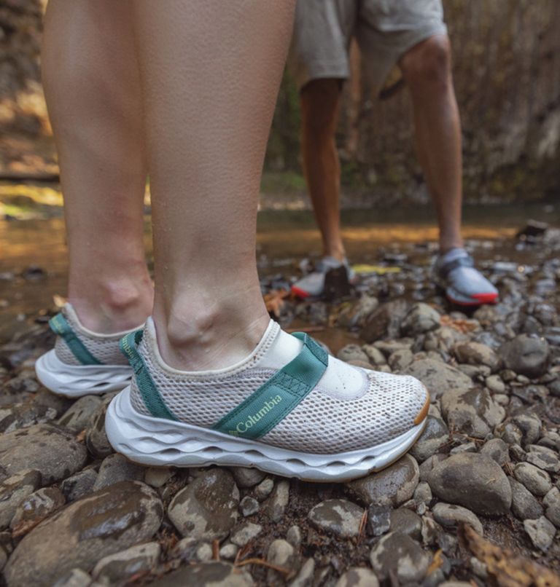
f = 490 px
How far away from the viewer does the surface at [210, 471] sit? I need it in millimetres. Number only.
415
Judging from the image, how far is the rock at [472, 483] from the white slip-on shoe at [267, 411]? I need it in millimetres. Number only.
174
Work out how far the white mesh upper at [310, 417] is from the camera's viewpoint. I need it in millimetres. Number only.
410
